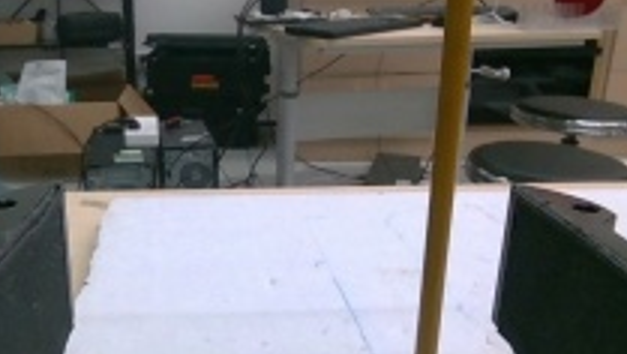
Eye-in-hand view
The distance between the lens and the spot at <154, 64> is 2.8 m.
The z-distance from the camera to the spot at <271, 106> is 2.9 m.
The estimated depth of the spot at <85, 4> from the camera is 3.1 m.
